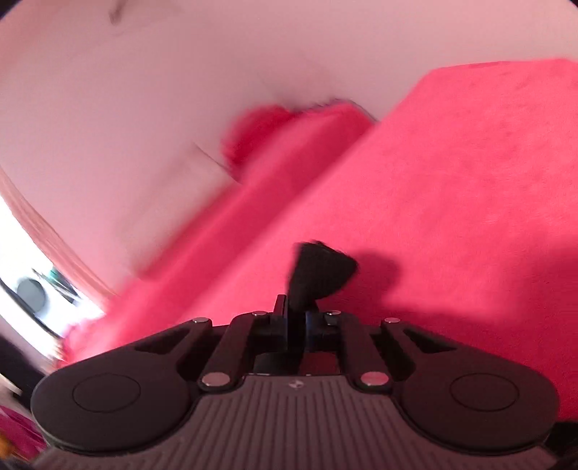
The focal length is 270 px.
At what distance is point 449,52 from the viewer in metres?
0.375

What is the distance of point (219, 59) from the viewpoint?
1122mm

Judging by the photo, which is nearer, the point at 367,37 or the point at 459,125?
the point at 459,125

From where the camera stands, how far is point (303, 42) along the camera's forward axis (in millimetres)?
703

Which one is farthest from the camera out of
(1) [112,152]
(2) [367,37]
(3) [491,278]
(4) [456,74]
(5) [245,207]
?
(1) [112,152]

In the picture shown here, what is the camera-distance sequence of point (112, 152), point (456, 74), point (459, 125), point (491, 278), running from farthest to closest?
1. point (112, 152)
2. point (456, 74)
3. point (459, 125)
4. point (491, 278)

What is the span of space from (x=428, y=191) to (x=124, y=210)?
141.6 cm

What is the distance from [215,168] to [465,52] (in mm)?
728

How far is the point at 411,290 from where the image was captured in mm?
146

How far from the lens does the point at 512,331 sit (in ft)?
0.283

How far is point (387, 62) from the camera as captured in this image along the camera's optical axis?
536mm

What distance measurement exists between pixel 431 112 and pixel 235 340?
318mm

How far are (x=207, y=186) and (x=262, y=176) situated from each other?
0.175 meters

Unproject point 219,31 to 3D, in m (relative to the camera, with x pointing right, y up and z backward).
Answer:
(-0.378, 1.004, -1.016)

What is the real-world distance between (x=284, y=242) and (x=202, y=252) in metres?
0.487

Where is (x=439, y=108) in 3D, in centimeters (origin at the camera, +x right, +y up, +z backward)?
(17.1, 15.0, -26.2)

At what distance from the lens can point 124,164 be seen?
1.137 meters

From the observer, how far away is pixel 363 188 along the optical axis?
0.261 m

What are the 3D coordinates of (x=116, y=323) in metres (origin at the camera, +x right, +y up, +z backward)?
(-0.651, -0.322, -0.787)

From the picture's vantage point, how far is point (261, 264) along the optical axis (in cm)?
29.7

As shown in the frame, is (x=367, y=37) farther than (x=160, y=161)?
No

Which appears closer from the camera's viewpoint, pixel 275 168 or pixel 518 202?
pixel 518 202

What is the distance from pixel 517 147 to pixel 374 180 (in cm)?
14.4
